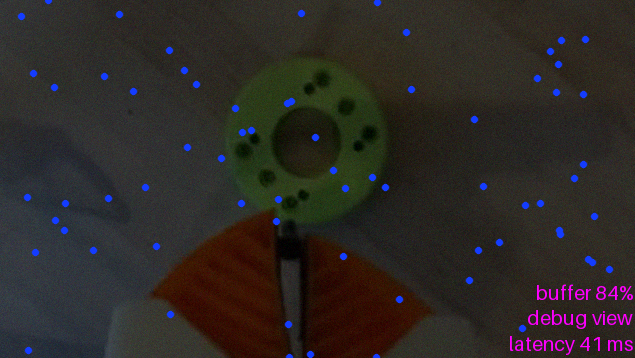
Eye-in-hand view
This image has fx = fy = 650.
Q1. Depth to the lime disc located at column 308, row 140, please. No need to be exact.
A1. It's roughly 37 centimetres from the lens.

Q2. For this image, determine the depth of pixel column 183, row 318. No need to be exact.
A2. 16 centimetres, roughly.

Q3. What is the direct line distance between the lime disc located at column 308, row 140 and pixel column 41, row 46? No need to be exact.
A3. I get 16 centimetres.

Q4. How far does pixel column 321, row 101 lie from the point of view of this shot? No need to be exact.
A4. The depth is 35 centimetres.

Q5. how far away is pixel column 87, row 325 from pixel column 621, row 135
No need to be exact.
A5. That's roughly 33 centimetres.

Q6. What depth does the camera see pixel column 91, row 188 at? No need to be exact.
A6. Pixel column 91, row 188 sits about 38 centimetres away.

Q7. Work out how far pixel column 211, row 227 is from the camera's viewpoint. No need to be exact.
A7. The depth is 38 centimetres.

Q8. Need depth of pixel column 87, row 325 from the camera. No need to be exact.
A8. That's 39 centimetres.

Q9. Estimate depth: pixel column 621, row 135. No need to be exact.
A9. That's 37 centimetres.

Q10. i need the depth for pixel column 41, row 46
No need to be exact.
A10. It's about 37 centimetres away.

